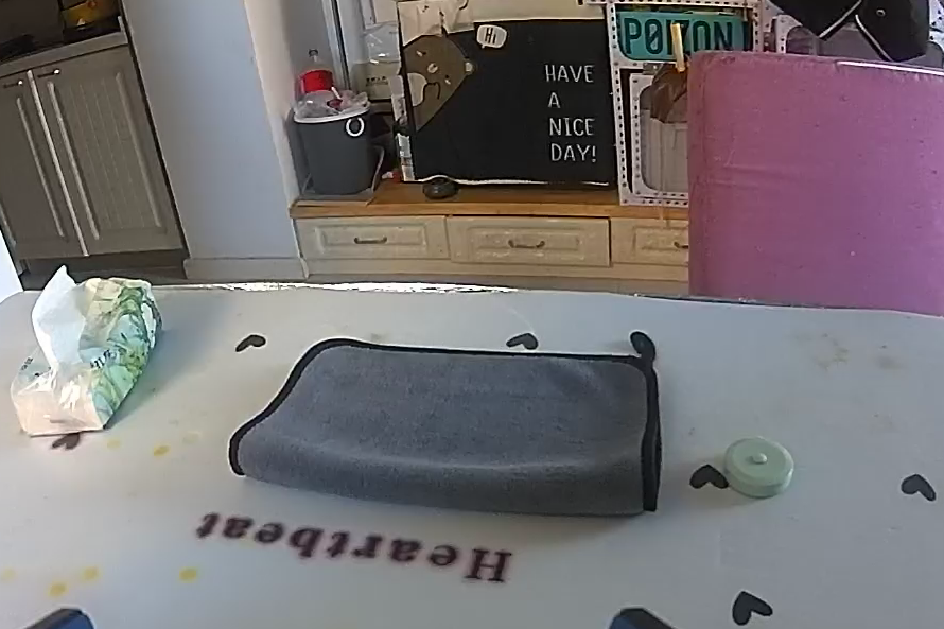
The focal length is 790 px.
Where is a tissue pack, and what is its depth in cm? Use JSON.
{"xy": [95, 332], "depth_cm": 70.5}
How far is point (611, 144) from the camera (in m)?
2.079
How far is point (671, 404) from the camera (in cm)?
57.9
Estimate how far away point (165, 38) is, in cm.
224.1
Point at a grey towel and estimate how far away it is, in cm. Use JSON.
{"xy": [390, 423], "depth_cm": 60.2}
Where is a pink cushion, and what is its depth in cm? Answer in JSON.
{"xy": [826, 174], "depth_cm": 160.7}
